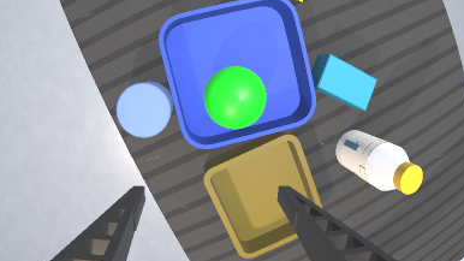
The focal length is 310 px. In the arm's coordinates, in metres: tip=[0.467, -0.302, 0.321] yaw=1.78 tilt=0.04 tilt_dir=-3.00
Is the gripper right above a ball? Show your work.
Ball: pixel (235, 98)
Going straight down, the gripper lands at: (199, 120)
Offset right in the image ≈ 0.031 m
Offset up in the image ≈ 0.032 m
Image right, in the arm's axes = (cos(yaw), sin(yaw)) = (cos(1.78), sin(1.78)) = (-0.208, 0.978)
Image up, in the arm's axes = (-sin(yaw), cos(yaw)) = (-0.978, -0.208)
Move = offset right · image right + offset up · image up = 0.031 · (-0.208, 0.978) + 0.032 · (-0.978, -0.208) = (-0.038, 0.024) m
Goal = tip + move = (0.467, -0.302) + (-0.038, 0.024) = (0.429, -0.278) m
Distance to move = √((-0.038)² + 0.024²) = 0.045 m
Lined up (within 0.02 m)? 0.045 ≥ 0.02, so no
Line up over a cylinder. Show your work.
Cylinder: pixel (144, 108)
Going straight down, the gripper lands at: (199, 120)
Offset right in the image ≈ -0.057 m
Offset up in the image ≈ 0.018 m
Image right, in the arm's axes = (cos(yaw), sin(yaw)) = (cos(1.78), sin(1.78)) = (-0.208, 0.978)
Image up, in the arm's axes = (-sin(yaw), cos(yaw)) = (-0.978, -0.208)
Move = offset right · image right + offset up · image up = -0.057 · (-0.208, 0.978) + 0.018 · (-0.978, -0.208) = (-0.006, -0.059) m
Goal = tip + move = (0.467, -0.302) + (-0.006, -0.059) = (0.461, -0.361) m
Distance to move = √((-0.006)² + (-0.059)²) = 0.059 m
Lined up before the move (within 0.02 m)? 0.059 ≥ 0.02, so no
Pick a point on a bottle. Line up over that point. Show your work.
Bottle: pixel (379, 162)
Going straight down, the gripper lands at: (199, 120)
Offset right in the image ≈ 0.182 m
Offset up in the image ≈ -0.028 m
Image right, in the arm's axes = (cos(yaw), sin(yaw)) = (cos(1.78), sin(1.78)) = (-0.208, 0.978)
Image up, in the arm's axes = (-sin(yaw), cos(yaw)) = (-0.978, -0.208)
Move = offset right · image right + offset up · image up = 0.182 · (-0.208, 0.978) + (-0.028) · (-0.978, -0.208) = (-0.010, 0.184) m
Goal = tip + move = (0.467, -0.302) + (-0.010, 0.184) = (0.457, -0.118) m
Distance to move = √((-0.010)² + 0.184²) = 0.184 m
Lined up before the move (within 0.02 m)? 0.184 ≥ 0.02, so no
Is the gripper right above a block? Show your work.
Block: pixel (343, 82)
Going straight down, the gripper lands at: (199, 120)
Offset right in the image ≈ 0.160 m
Offset up in the image ≈ 0.050 m
Image right, in the arm's axes = (cos(yaw), sin(yaw)) = (cos(1.78), sin(1.78)) = (-0.208, 0.978)
Image up, in the arm's axes = (-sin(yaw), cos(yaw)) = (-0.978, -0.208)
Move = offset right · image right + offset up · image up = 0.160 · (-0.208, 0.978) + 0.050 · (-0.978, -0.208) = (-0.082, 0.146) m
Goal = tip + move = (0.467, -0.302) + (-0.082, 0.146) = (0.385, -0.156) m
Distance to move = √((-0.082)² + 0.146²) = 0.167 m
Lined up (within 0.02 m)? 0.167 ≥ 0.02, so no
